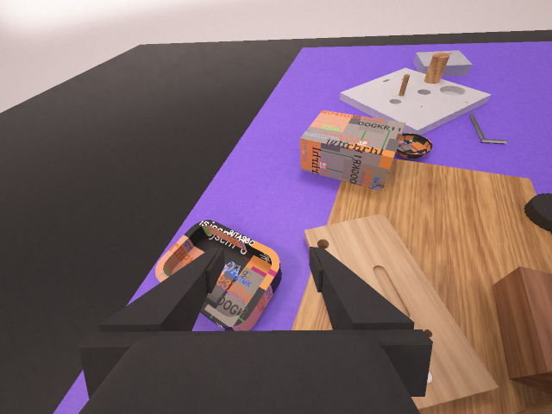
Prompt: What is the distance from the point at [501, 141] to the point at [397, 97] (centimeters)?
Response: 18.7

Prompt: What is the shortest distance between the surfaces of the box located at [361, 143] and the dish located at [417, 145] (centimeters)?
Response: 0.5

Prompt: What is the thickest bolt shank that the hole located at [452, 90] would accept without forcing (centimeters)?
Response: 4.3

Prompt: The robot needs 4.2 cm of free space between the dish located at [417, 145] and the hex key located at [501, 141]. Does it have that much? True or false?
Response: true

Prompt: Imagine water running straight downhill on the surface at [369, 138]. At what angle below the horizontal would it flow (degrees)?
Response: 0

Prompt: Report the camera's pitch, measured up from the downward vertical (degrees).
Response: 42

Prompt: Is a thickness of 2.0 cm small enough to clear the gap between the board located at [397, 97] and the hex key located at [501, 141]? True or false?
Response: false

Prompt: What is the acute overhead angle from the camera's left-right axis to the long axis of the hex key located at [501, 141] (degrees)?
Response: 74

